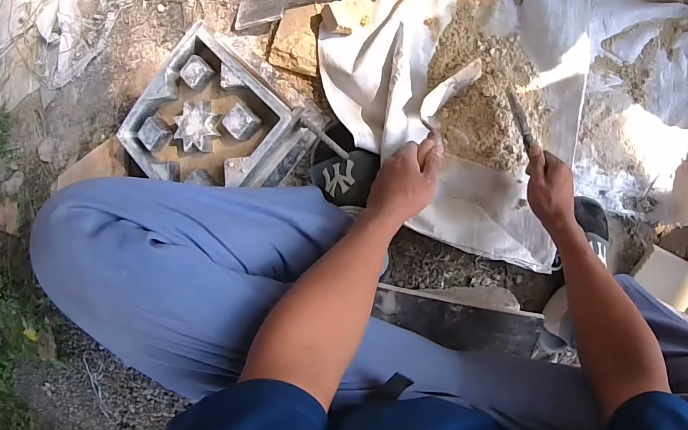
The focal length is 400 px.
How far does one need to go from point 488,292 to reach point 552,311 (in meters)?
0.120

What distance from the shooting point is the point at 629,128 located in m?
0.572

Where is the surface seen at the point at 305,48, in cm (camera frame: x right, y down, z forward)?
(-7.1, -27.2, 63.0)

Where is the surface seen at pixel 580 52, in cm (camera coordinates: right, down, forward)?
(39.4, -27.2, 55.4)

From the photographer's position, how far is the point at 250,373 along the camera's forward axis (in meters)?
0.293

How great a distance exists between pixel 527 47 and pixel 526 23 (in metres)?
0.044

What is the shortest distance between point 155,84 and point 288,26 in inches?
9.64

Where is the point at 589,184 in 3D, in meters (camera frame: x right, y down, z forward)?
(0.416, -0.044, 0.597)

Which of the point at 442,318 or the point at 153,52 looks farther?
the point at 153,52

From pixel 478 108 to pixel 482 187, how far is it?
0.426ft

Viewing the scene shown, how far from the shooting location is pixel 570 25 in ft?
1.792

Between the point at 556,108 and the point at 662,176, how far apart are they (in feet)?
0.836

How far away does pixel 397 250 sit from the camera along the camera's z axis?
664 mm

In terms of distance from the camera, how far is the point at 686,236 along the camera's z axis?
593 millimetres

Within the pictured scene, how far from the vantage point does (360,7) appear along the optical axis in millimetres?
590

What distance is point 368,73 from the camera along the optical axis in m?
0.597

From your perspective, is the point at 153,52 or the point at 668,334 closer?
the point at 668,334

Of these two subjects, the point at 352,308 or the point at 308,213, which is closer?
the point at 352,308

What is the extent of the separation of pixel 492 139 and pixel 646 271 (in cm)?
39.6

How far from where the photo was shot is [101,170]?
695mm

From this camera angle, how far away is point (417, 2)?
58.2 cm
